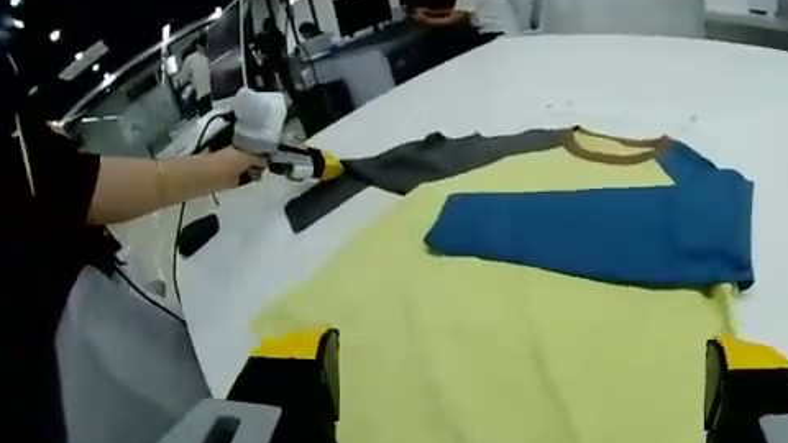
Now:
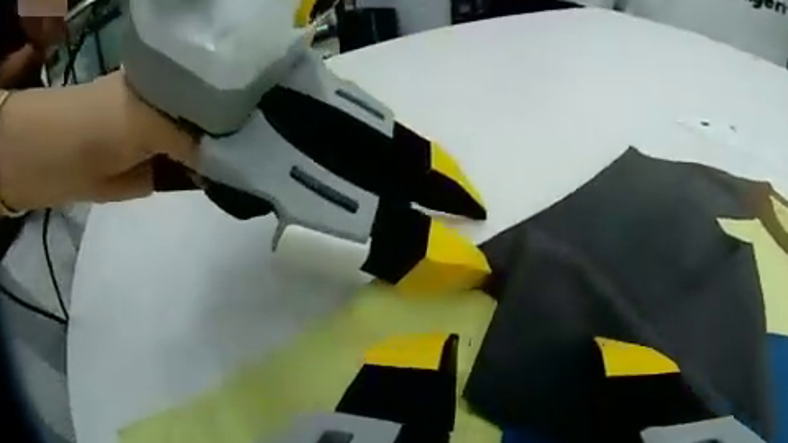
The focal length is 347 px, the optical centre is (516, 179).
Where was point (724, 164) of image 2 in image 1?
[552, 125]
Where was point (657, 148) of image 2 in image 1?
[505, 129]
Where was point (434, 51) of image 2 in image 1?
[381, 112]
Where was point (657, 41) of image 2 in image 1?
[540, 55]
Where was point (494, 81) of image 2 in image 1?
[420, 121]
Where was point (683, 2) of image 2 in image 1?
out of view
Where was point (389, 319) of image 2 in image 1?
[383, 223]
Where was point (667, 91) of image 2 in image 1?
[530, 93]
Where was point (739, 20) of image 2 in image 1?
out of view
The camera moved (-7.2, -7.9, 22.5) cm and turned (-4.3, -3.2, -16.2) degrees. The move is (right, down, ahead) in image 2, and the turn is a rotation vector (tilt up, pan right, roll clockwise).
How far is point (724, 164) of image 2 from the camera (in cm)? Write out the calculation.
Same point in image 1: (552, 125)
Lens distortion: too large to triangulate
Estimated depth ≈ 25.4 cm
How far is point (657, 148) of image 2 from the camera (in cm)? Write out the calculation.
Same point in image 1: (505, 129)
Lens distortion: too large to triangulate
Estimated depth ≈ 26.8 cm
